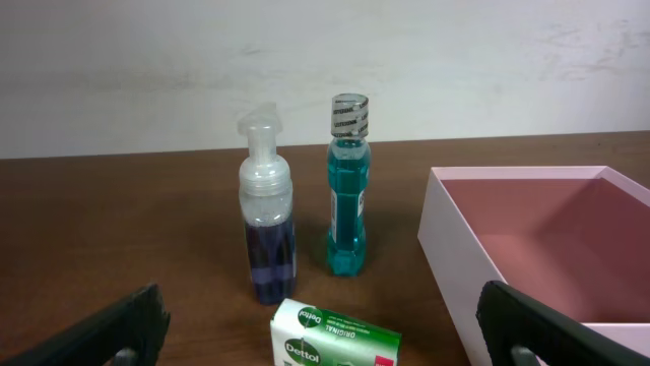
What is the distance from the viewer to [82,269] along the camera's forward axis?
34.4cm

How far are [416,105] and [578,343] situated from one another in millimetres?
602

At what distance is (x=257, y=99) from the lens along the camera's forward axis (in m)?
0.582

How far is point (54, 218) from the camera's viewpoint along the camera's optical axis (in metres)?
0.425

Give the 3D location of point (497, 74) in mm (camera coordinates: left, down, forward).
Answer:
(-318, -203, 609)

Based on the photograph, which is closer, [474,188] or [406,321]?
[406,321]

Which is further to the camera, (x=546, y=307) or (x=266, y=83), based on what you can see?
(x=266, y=83)

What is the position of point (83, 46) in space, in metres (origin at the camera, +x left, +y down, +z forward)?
(0.378, -0.214, 0.508)

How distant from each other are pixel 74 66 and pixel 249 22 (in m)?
0.288

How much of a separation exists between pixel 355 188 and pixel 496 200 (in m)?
0.183

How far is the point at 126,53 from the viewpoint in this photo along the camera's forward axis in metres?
0.521

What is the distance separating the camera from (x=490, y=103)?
637 mm

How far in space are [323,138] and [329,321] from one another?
449 mm

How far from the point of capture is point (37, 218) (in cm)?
42.5

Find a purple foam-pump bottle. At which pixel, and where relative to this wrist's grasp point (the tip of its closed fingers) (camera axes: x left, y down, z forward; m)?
(268, 224), offset (0.045, -0.001, 0.168)

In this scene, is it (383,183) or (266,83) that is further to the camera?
(266,83)

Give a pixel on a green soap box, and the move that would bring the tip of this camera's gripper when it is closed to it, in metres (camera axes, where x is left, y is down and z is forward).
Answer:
[335,337], offset (-0.007, 0.066, 0.118)

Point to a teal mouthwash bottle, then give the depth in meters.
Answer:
(346, 198), 0.288 meters

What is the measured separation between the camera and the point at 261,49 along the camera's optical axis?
54.1 cm

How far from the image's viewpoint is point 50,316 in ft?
0.963
